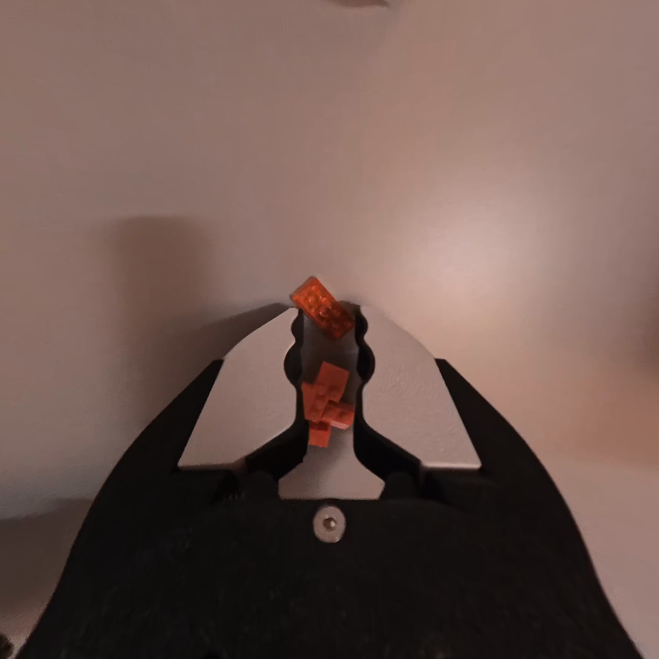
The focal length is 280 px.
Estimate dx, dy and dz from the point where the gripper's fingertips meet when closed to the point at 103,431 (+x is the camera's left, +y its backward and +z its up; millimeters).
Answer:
(136, -22, -70)

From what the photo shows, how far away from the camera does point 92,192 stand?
133 millimetres

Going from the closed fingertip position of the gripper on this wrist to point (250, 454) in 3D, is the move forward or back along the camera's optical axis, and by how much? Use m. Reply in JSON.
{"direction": "back", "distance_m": 0.080}

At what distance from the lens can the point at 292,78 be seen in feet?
0.398

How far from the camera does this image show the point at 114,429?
0.165m

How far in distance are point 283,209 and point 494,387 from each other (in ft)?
0.490

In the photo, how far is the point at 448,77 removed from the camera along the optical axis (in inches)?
4.76

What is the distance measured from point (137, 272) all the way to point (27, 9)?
0.111 m

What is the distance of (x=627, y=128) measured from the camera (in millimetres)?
125

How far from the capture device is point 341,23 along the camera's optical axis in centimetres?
11.6

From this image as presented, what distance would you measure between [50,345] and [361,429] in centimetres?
18.1

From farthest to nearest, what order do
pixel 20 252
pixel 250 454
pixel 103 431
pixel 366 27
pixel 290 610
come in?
1. pixel 103 431
2. pixel 20 252
3. pixel 366 27
4. pixel 250 454
5. pixel 290 610

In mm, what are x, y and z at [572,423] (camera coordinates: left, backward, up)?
(-142, -162, -55)

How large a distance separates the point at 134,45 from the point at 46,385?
0.178 meters

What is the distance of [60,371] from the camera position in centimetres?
15.6

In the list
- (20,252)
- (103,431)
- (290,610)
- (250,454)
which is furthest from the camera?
(103,431)

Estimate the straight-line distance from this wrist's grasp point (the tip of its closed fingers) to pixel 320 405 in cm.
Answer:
5.0

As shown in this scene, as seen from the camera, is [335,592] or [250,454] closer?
[335,592]

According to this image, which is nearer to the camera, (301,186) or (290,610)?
(290,610)

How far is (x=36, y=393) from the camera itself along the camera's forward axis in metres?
0.160

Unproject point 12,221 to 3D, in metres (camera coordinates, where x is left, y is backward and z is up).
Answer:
(0.156, -0.136, 0.053)

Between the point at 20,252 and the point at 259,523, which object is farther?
the point at 20,252

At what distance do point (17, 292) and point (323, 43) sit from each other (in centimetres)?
19.3

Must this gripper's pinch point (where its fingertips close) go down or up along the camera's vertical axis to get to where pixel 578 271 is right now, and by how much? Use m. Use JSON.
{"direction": "up", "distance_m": 0.021}

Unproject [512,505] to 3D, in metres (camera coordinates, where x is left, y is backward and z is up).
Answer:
(-0.037, -0.056, -0.035)

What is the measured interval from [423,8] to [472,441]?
16.8 centimetres

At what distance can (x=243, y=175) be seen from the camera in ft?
0.430
